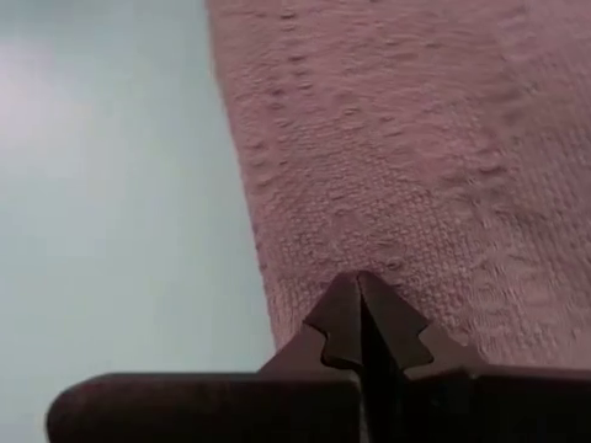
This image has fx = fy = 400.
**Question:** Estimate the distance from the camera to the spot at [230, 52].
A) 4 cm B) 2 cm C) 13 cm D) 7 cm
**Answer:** C) 13 cm

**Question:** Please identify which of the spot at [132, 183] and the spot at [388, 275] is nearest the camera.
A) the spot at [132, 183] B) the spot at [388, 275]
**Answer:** B) the spot at [388, 275]

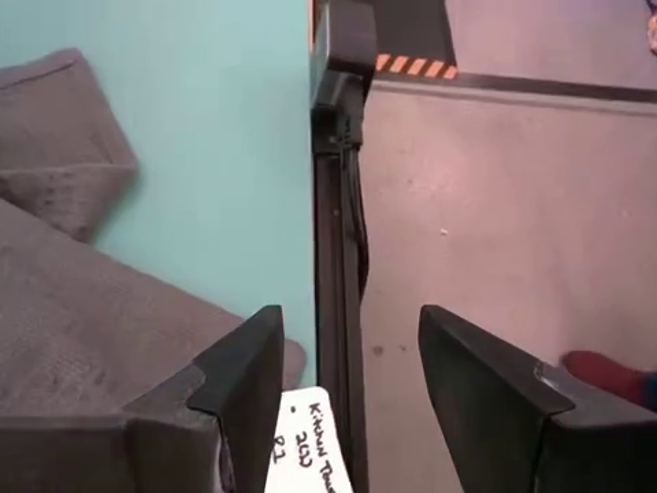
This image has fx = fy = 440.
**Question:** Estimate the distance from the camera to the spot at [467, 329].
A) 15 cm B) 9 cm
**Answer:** B) 9 cm

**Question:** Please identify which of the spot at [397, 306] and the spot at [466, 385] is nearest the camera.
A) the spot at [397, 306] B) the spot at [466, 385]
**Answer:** B) the spot at [466, 385]

